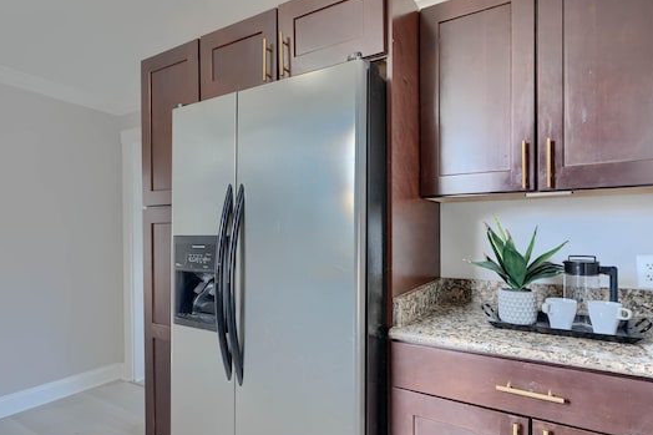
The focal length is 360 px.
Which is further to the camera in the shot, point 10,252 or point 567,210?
point 10,252

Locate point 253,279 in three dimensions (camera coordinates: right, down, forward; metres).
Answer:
(-0.26, 0.23, 1.31)

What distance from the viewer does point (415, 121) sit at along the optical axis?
145 cm

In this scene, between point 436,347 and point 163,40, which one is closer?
point 436,347

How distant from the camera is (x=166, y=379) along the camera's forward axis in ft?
6.18

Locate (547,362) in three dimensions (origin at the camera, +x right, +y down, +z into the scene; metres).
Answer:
(0.62, 0.40, 0.97)

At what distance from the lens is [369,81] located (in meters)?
1.18

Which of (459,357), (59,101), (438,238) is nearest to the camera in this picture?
(459,357)

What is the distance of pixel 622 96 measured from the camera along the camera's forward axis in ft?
3.77

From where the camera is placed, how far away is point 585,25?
1.20 m

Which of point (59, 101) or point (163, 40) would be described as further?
point (59, 101)

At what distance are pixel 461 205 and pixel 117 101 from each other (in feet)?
9.88

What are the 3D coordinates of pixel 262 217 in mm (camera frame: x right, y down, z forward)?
(-226, 2, 1305)

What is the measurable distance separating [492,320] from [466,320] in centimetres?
10

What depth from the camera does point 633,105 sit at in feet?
3.72

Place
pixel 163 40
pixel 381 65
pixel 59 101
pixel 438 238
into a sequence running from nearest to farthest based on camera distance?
pixel 381 65
pixel 438 238
pixel 163 40
pixel 59 101

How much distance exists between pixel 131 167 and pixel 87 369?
175 cm

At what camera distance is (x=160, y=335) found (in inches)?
74.9

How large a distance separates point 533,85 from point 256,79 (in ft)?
3.61

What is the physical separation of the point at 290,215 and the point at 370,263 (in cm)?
32

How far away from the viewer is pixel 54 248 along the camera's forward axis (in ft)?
9.58

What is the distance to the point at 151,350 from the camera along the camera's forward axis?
6.37 feet

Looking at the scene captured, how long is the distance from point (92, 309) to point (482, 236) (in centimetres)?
316
